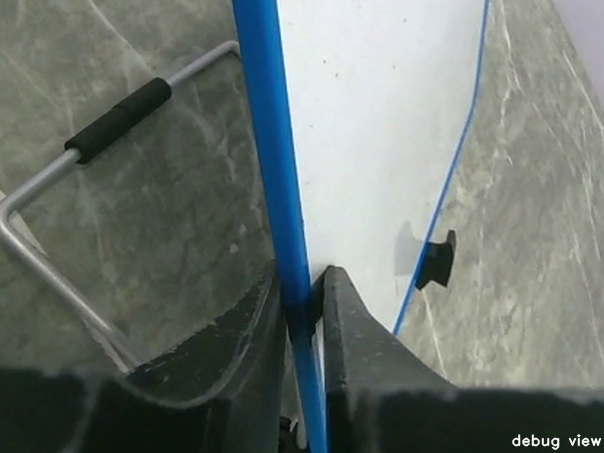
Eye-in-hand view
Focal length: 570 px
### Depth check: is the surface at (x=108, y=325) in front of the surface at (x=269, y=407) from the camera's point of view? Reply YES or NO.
NO

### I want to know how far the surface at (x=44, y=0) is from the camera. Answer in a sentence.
In this image, the depth of the surface at (x=44, y=0) is roughly 22.4 cm.

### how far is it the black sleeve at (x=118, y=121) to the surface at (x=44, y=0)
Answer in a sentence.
The actual distance between the black sleeve at (x=118, y=121) and the surface at (x=44, y=0) is close to 5.4 cm.

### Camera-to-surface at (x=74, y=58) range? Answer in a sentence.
The z-distance from the camera to the surface at (x=74, y=58) is 22.7 cm.

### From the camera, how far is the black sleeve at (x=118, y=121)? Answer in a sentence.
Measured from the camera, the black sleeve at (x=118, y=121) is 23.0 cm away.

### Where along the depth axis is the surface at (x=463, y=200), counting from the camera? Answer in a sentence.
The surface at (x=463, y=200) appears at a camera distance of 38.8 cm.

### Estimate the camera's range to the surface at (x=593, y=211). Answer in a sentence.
In camera coordinates, the surface at (x=593, y=211) has a depth of 53.4 cm.

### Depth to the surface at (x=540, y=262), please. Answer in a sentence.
The surface at (x=540, y=262) has a depth from the camera of 44.0 cm.

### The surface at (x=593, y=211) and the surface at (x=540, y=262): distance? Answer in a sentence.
The vector from the surface at (x=593, y=211) to the surface at (x=540, y=262) has a length of 13.9 cm.

